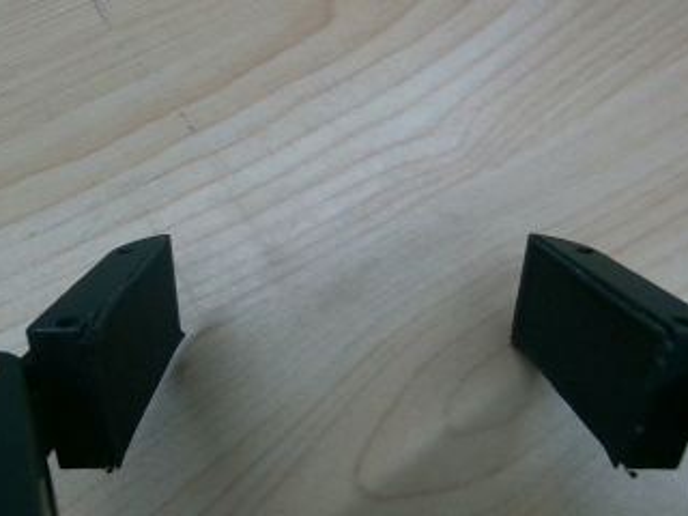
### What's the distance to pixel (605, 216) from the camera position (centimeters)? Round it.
12

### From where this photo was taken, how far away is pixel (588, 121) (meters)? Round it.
0.13

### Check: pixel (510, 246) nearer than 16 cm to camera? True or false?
True

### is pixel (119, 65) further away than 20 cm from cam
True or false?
False

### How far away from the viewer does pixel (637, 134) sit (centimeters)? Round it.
13

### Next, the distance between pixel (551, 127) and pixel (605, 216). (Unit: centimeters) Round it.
3

